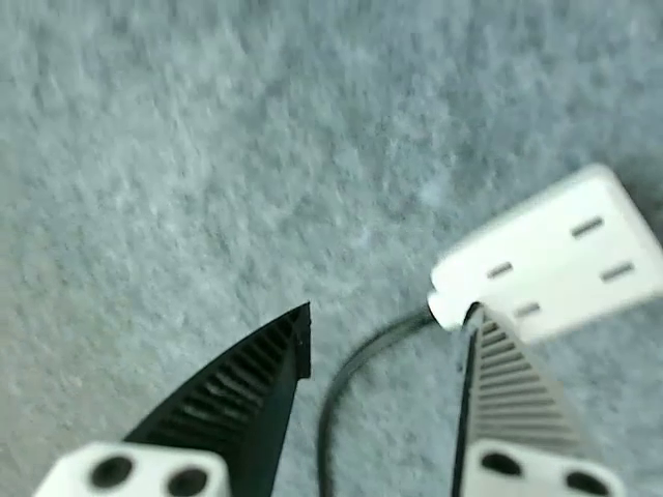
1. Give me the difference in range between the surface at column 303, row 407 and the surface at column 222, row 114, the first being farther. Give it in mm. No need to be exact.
The gap is 28 mm.
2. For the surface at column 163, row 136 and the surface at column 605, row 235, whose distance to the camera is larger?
The more distant is the surface at column 163, row 136.
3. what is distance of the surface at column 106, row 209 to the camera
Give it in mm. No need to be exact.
The camera is 197 mm from the surface at column 106, row 209.
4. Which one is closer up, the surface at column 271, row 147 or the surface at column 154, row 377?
The surface at column 271, row 147, I think.
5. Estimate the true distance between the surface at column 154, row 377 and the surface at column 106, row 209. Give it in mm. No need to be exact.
Roughly 81 mm in a straight line.
